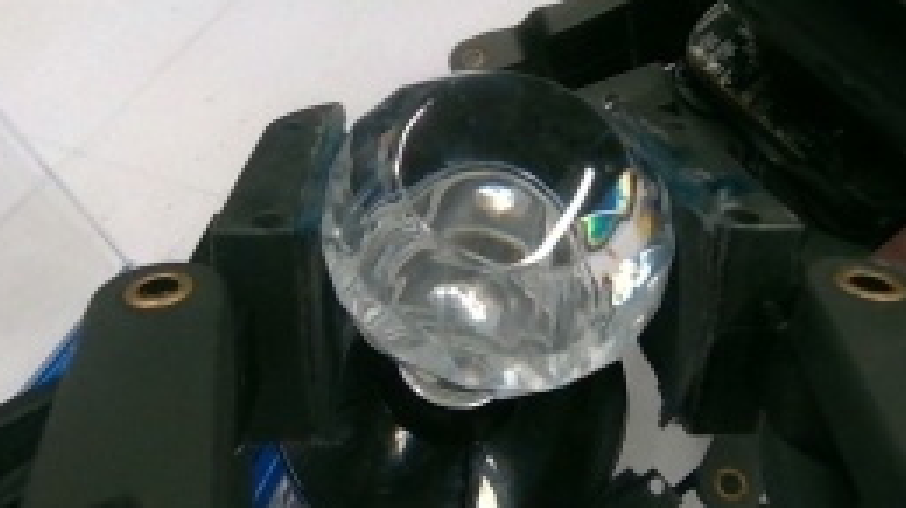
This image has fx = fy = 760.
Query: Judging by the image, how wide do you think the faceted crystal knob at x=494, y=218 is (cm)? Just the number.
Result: 4.0
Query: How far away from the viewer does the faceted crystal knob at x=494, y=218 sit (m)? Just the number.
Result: 0.090
